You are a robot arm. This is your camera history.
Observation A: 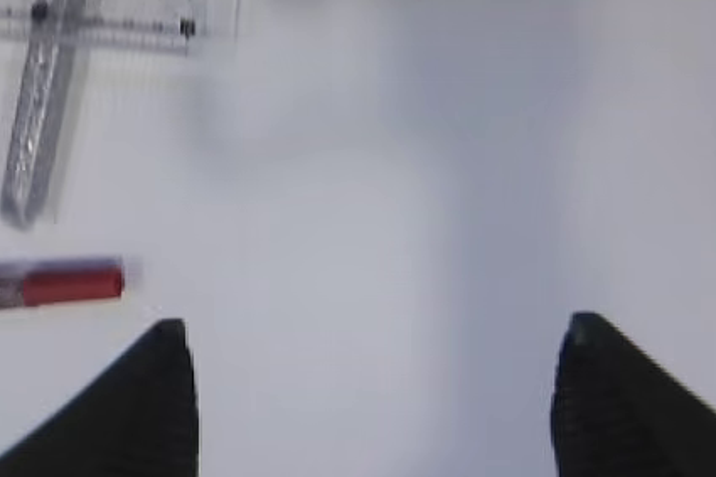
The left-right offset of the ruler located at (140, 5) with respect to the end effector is 7.9 centimeters left.
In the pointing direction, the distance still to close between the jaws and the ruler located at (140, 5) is 19.5 centimeters.
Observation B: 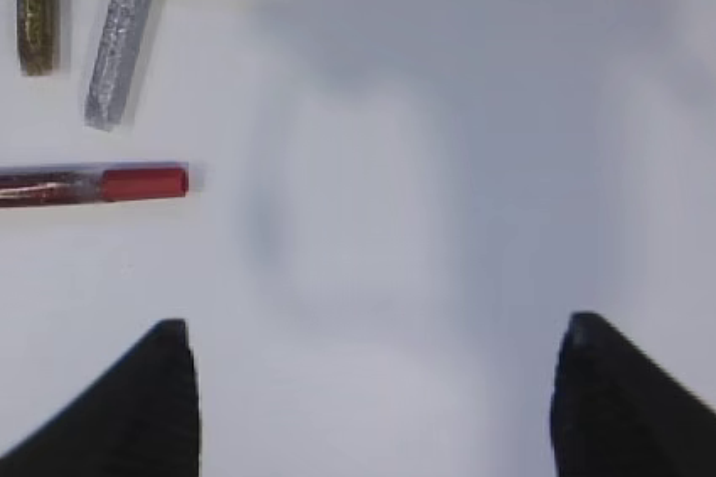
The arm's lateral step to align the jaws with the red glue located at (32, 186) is 13.7 centimeters left.
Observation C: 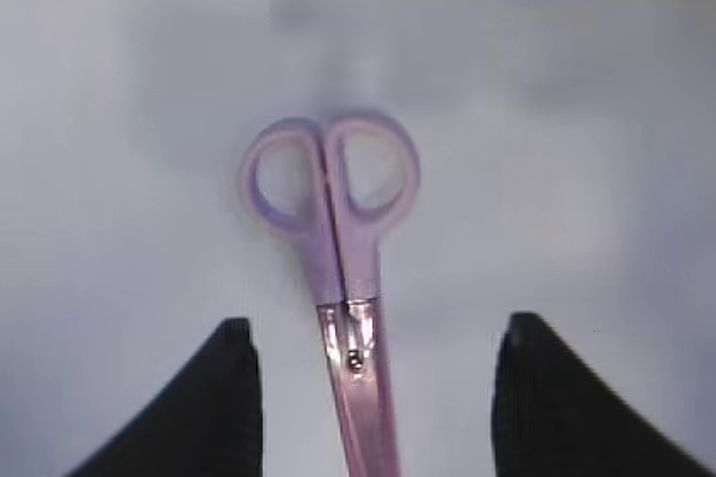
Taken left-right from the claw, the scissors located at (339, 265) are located 0.8 centimeters left.
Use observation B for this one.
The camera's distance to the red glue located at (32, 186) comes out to 34.4 centimeters.
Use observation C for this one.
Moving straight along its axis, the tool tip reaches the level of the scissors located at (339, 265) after 11.7 centimeters.
